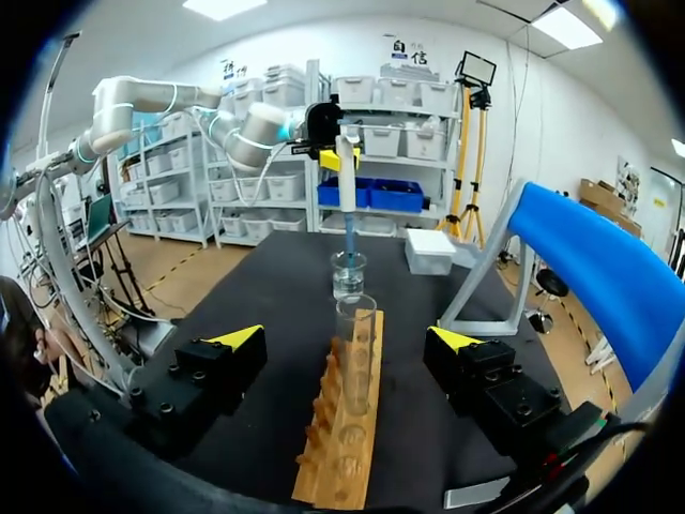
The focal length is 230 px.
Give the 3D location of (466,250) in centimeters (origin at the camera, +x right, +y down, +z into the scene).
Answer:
(34.1, 0.0, 58.5)

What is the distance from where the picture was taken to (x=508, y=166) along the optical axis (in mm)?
1847

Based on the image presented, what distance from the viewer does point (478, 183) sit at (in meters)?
1.630

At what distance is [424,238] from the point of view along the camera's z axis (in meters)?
0.541

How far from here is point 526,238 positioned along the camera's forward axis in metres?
0.198

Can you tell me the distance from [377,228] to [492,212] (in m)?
1.356

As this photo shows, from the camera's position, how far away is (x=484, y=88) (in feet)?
3.878

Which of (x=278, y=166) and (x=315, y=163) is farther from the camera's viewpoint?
(x=278, y=166)

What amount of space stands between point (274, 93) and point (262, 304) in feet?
6.099

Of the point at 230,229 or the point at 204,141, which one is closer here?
the point at 204,141

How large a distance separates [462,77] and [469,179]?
1.133m

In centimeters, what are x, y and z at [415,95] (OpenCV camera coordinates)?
(56.6, -127.1, 148.5)

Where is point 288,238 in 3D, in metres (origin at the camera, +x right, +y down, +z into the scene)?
(-0.186, -0.038, 0.699)

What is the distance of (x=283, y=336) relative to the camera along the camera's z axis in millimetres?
344

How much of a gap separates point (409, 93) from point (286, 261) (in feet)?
5.269

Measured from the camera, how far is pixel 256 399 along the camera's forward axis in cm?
23.3

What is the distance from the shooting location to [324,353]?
0.317 m

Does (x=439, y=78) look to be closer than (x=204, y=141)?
Yes

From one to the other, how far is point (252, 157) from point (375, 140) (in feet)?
4.170

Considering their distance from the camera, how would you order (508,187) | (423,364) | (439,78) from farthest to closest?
(508,187), (439,78), (423,364)

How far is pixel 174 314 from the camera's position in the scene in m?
1.308

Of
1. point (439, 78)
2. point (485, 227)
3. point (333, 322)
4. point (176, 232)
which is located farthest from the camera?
point (176, 232)

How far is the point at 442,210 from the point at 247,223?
183.2 cm
